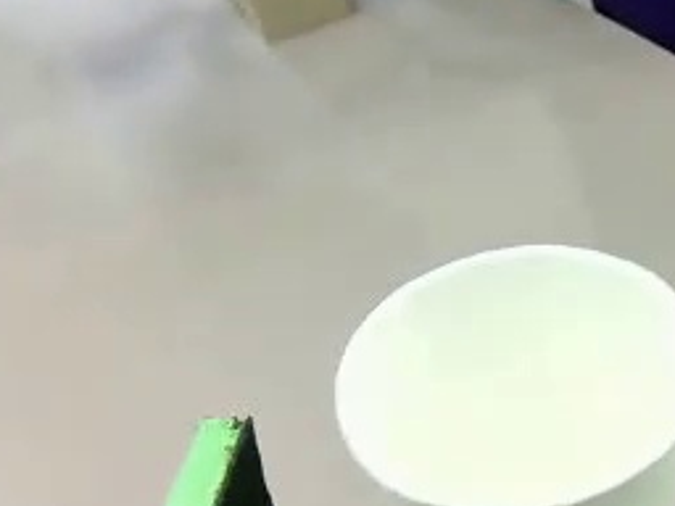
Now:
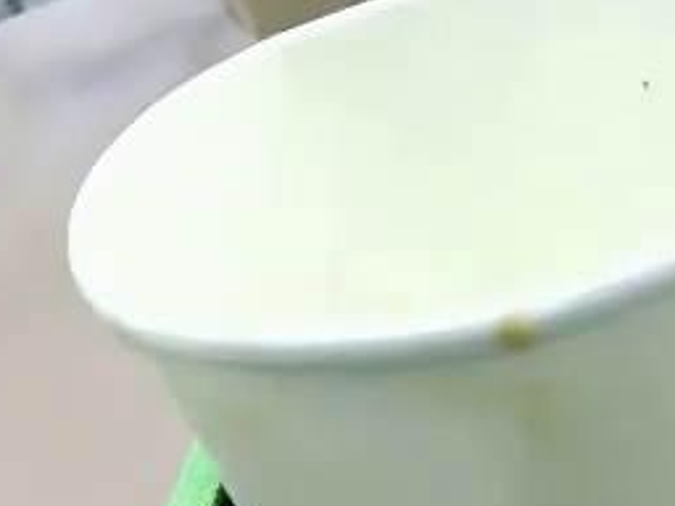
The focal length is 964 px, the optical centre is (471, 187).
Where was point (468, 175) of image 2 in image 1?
[508, 368]
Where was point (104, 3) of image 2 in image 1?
out of view
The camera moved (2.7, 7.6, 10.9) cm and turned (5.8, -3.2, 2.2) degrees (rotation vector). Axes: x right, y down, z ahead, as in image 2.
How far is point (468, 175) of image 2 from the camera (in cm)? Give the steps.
Match in image 1: (508, 368)
Lens distortion: small
With the camera's turn undone = (508, 368) rotated by (-5.8, 3.2, -2.2) degrees = (573, 470)
Disparity in y = 470 - 175 = 295 px
Pixels from centre = 470 - 187 = 283 px
Depth = (focal length * move down - pixels from centre * move ahead) / disparity = (964 * 7.6 - 283 * 10.9) / 295 = (7326.4 - 3084.7) / 295 = 4241.7 / 295 = 14.4 cm
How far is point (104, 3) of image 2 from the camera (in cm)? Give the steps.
Match in image 1: out of view, so can't triangulate
Estimated depth: about 94.8 cm
